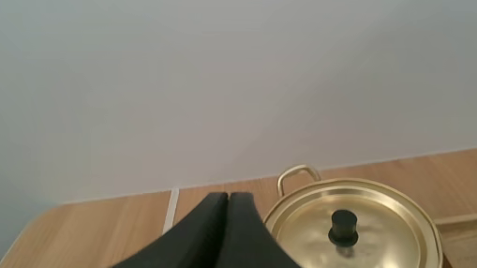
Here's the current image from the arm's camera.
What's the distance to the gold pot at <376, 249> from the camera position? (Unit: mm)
311 mm
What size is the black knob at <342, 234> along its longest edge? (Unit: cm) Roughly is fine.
3 cm
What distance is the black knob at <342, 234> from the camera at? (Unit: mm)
315 mm
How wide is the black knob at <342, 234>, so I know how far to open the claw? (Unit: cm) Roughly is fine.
2 cm
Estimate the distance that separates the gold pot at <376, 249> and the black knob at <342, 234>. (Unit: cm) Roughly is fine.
3 cm
